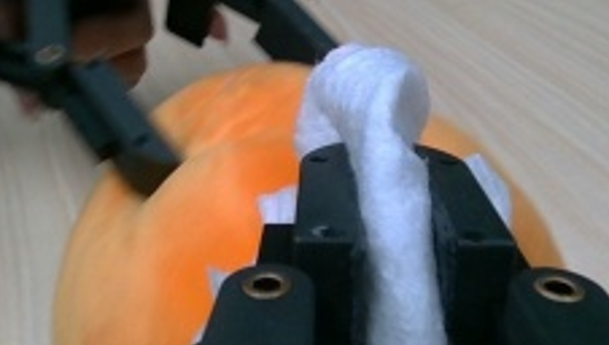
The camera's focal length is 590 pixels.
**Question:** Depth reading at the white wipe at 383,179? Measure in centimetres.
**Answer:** 9.0 cm

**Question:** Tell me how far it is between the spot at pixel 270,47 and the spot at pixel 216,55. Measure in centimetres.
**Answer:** 15.7 cm

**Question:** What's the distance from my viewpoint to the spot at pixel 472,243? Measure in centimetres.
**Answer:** 7.3 cm

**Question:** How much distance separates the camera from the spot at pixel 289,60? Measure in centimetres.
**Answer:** 20.0 cm

